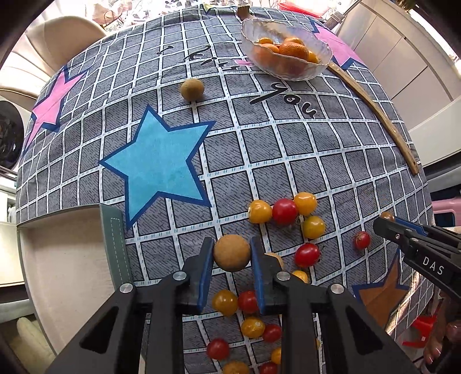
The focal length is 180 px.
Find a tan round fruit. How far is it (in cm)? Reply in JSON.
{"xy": [231, 252], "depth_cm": 10.3}
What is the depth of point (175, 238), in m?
0.147
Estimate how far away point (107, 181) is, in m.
0.153
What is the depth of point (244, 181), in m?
0.160
